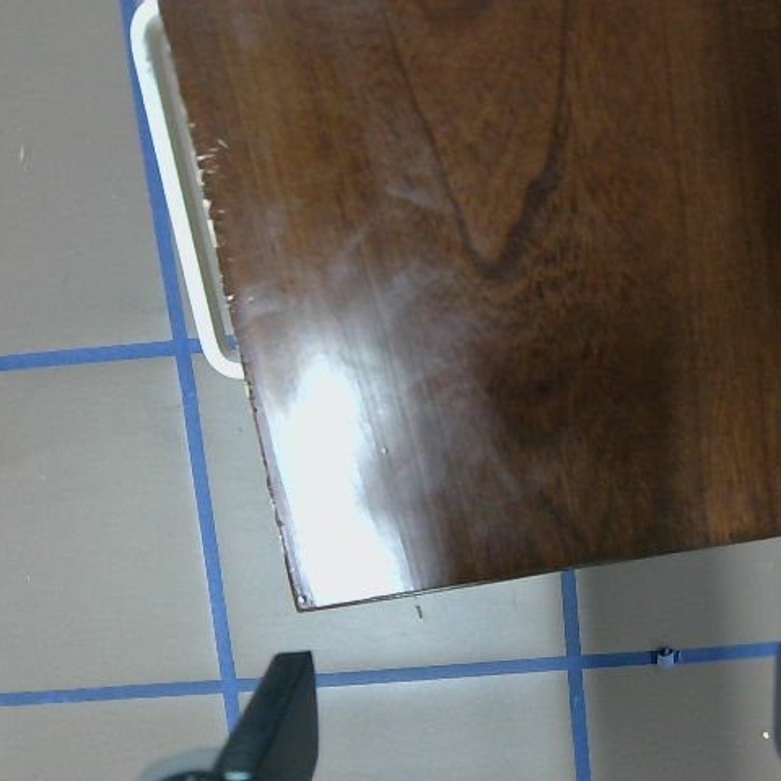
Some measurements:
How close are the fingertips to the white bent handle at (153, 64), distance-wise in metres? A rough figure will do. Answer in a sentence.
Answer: The gap from the gripper tips to the white bent handle at (153, 64) is around 0.30m.
